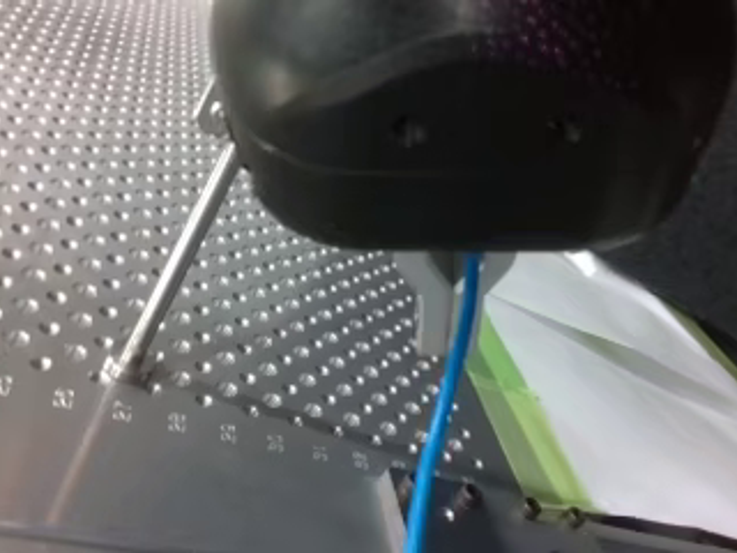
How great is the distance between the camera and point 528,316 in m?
0.544

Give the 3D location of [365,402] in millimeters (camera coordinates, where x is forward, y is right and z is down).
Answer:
(334, -2, 60)

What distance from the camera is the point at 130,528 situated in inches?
8.54

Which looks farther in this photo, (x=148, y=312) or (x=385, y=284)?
(x=385, y=284)

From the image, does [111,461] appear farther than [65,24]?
No

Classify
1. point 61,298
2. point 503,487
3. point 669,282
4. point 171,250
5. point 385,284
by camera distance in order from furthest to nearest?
point 669,282 > point 385,284 > point 171,250 > point 503,487 > point 61,298

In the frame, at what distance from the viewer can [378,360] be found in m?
0.372

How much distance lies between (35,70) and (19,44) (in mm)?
30

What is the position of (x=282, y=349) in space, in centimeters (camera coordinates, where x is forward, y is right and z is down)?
(33.5, -4.1, 3.5)

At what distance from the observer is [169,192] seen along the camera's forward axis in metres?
0.404

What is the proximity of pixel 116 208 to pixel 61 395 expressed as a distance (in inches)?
5.50

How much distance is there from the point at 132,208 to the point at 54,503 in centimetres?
19.1

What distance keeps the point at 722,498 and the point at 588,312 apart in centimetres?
22.8

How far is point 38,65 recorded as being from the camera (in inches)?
17.82

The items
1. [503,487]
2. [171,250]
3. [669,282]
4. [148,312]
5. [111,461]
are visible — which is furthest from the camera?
[669,282]

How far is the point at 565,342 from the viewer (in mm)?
543

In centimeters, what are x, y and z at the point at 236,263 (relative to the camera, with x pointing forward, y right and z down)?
(37.7, -7.1, -0.7)

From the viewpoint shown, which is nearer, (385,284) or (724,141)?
(385,284)

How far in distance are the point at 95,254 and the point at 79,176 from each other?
6.8 centimetres

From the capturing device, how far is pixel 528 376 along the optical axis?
0.449m

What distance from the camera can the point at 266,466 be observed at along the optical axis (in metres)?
0.266

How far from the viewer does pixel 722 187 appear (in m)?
0.787

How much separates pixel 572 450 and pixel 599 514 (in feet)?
0.159
